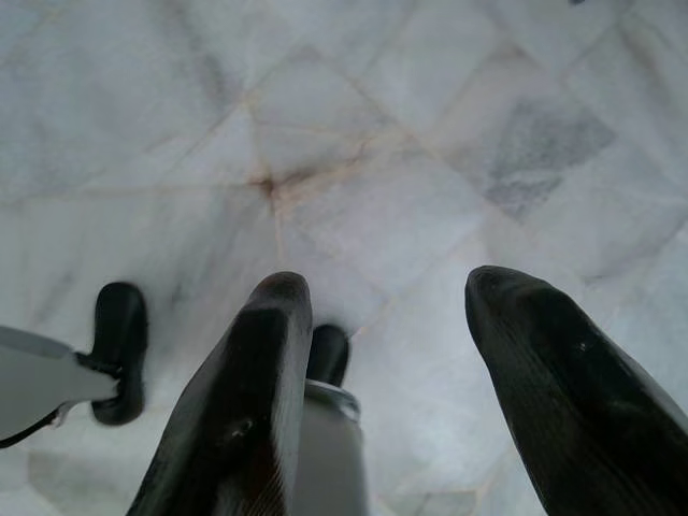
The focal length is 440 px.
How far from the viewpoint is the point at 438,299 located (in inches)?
27.26

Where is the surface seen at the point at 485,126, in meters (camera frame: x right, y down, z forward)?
(0.238, -0.215, 0.730)

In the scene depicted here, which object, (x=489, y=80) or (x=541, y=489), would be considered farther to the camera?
(x=489, y=80)

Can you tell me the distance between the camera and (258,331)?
0.229 feet

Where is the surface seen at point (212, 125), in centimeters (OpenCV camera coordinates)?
(-20.7, -20.6, 69.3)

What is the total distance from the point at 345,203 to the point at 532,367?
2.083 feet

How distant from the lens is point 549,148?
73.6 cm

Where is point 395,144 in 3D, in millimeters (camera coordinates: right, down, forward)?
(85, -179, 712)

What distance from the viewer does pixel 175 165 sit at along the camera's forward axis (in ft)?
2.24

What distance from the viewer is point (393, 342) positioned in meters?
0.68

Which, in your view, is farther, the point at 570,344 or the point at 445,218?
the point at 445,218

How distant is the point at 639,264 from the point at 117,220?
0.84m

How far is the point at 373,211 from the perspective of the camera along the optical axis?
69.8 centimetres

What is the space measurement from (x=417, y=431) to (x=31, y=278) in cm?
62.4

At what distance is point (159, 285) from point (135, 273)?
40 mm

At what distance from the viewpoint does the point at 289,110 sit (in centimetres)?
70.5

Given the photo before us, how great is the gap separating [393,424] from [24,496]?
0.54 m

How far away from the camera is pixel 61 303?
65.3 cm

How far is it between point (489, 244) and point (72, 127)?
0.68 meters

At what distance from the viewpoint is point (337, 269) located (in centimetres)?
68.5
